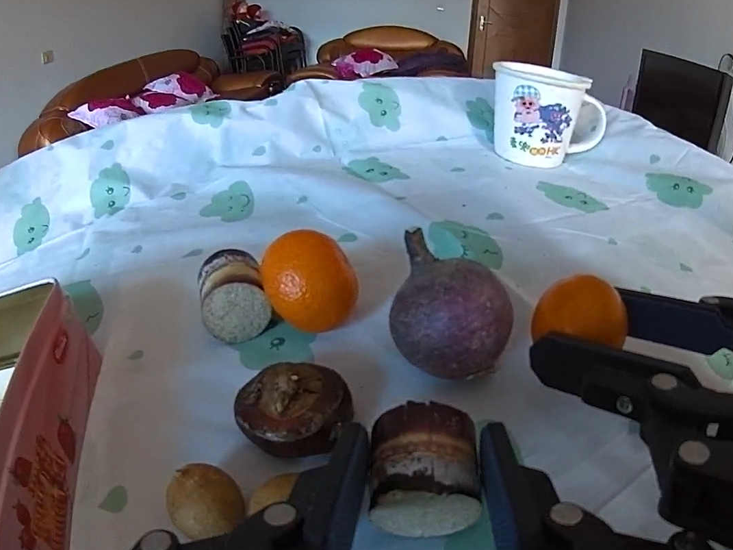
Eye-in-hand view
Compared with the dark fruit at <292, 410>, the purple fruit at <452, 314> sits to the right in the photo.
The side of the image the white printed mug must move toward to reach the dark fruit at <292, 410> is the left.
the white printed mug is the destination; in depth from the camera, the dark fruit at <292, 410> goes farther
